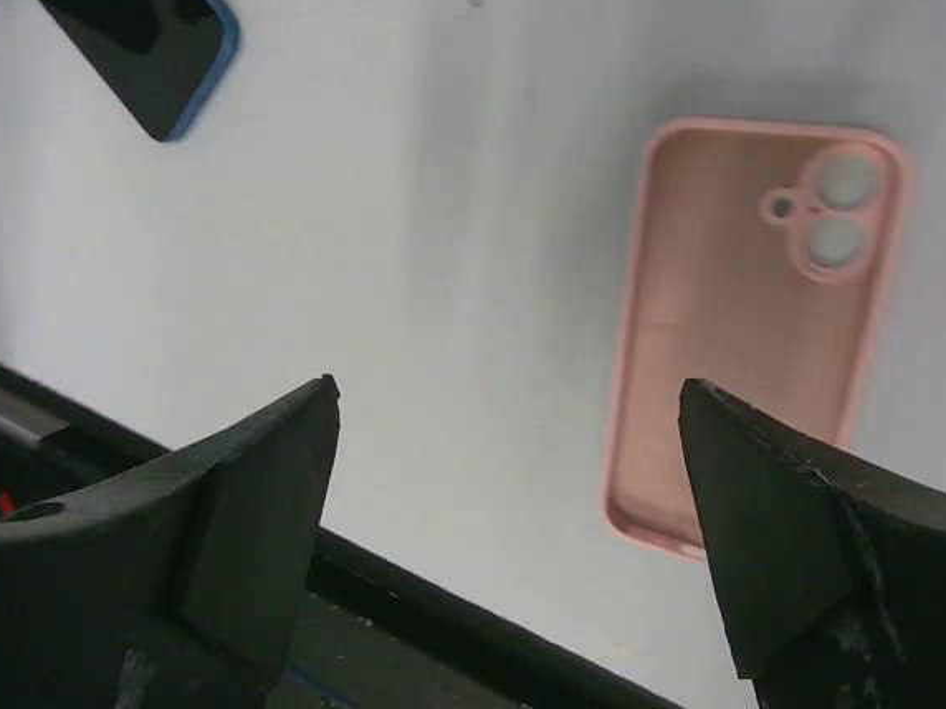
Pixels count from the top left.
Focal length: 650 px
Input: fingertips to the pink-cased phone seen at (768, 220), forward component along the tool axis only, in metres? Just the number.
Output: 0.069
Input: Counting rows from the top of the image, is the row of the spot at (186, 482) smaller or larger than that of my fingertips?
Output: larger
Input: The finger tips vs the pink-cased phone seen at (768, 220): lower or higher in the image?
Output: lower
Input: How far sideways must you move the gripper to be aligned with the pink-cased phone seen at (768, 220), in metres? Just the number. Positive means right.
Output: +0.081
